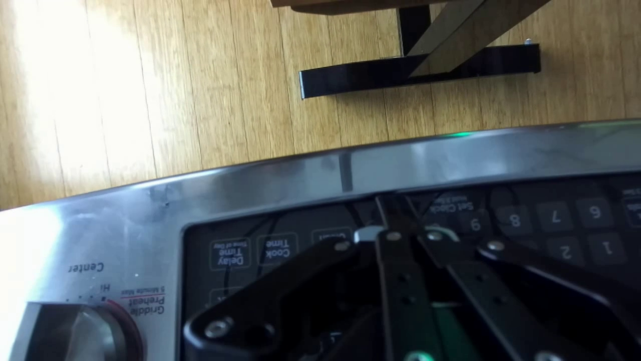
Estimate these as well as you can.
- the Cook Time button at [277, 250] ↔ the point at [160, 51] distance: 1086 millimeters
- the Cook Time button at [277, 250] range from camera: 174 millimeters
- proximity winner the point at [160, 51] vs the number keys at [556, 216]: the number keys at [556, 216]
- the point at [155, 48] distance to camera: 1071 millimeters
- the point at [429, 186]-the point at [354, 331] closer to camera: the point at [354, 331]
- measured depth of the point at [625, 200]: 176 millimeters
